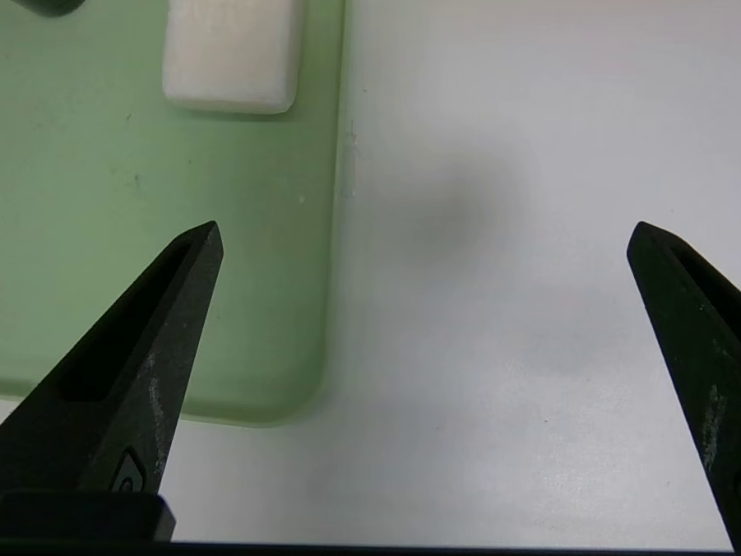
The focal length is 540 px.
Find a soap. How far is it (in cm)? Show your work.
Location: (235, 2)
Edge pixels: (166, 30), (300, 40)
Apparent size = sqrt((300 - 166)^2 + (40 - 30)^2) = 134 px
Physical size: about 6.0 cm
Depth = focal length * physical size / apparent size = 540 * 6.0 / 134 = 24.2 cm
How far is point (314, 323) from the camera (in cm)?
25.7
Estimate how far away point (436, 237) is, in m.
0.253
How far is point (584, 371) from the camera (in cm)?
24.3
